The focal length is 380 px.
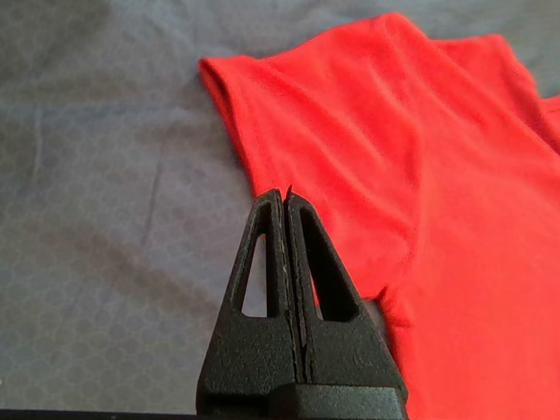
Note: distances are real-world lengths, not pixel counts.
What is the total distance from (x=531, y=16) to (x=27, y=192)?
1.581ft

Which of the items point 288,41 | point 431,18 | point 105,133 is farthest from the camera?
point 431,18

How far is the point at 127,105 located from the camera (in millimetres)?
168

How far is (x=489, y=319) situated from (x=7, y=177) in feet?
1.012

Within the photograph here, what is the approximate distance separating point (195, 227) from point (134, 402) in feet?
0.255

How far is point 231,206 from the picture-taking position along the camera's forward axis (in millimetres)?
189

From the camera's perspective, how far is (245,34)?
0.206m

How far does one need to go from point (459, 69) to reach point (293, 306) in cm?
28.2

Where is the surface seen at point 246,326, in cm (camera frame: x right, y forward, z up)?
(-0.7, 7.8, -2.4)

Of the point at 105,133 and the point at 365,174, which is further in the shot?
the point at 365,174

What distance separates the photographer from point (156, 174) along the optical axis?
0.171m

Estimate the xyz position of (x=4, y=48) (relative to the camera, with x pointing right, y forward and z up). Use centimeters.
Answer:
(-12.0, 15.6, 7.1)

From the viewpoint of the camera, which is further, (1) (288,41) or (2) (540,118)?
(2) (540,118)

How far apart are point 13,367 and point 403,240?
208 mm

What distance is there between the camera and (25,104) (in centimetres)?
15.0

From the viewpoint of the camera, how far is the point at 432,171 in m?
0.275

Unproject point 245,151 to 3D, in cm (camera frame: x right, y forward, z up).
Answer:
(-1.8, 19.3, 2.9)

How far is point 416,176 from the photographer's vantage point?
0.253 meters

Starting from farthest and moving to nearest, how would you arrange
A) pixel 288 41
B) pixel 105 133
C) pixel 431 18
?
pixel 431 18
pixel 288 41
pixel 105 133

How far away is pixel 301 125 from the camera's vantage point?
21.3cm

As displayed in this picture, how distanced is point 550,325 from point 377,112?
243 millimetres

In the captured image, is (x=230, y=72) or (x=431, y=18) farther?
(x=431, y=18)

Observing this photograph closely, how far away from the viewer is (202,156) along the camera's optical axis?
186 mm
